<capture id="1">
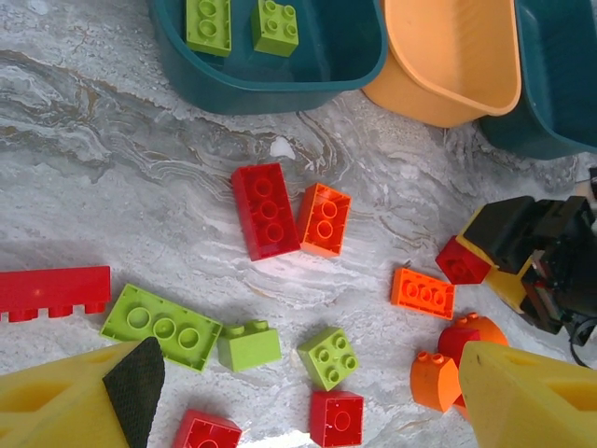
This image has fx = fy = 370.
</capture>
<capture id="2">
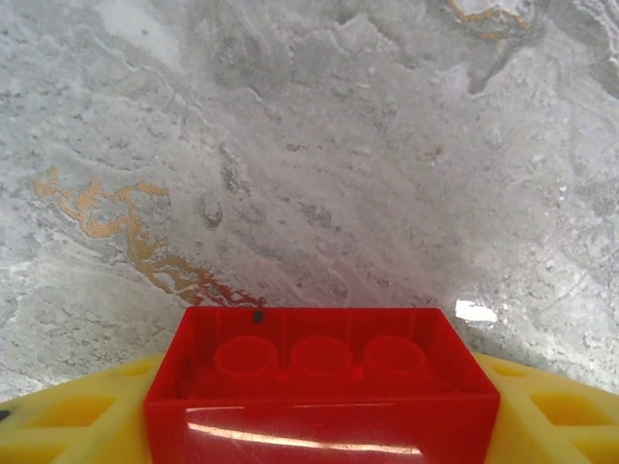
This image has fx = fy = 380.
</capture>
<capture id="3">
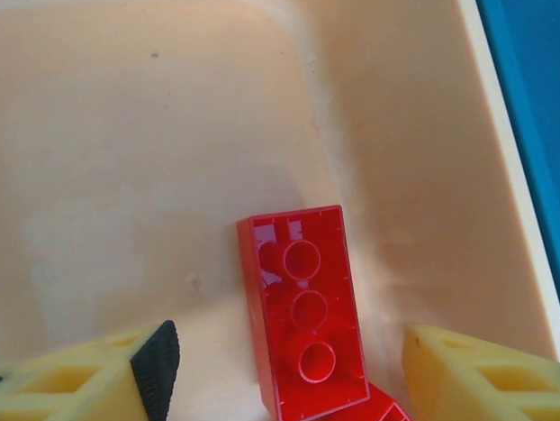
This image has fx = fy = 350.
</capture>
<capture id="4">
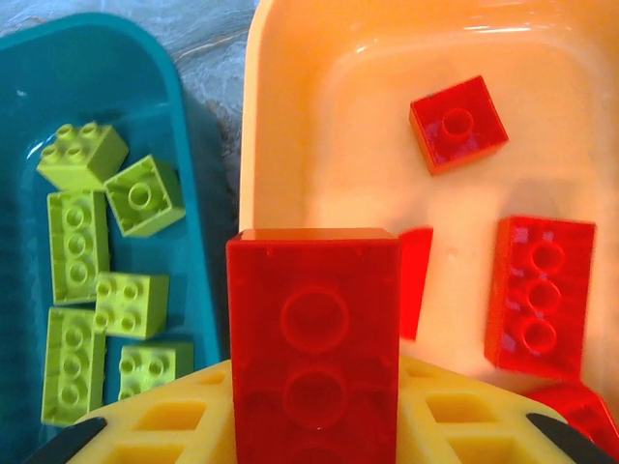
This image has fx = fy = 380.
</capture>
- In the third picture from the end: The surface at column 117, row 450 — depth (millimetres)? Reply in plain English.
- The surface at column 117, row 450 lies at roughly 60 mm from the camera.
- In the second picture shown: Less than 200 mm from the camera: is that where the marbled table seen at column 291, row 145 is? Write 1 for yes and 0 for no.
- 1
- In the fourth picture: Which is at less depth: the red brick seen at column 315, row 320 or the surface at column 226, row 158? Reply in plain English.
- Out of the red brick seen at column 315, row 320 and the surface at column 226, row 158, closest to the camera is the red brick seen at column 315, row 320.
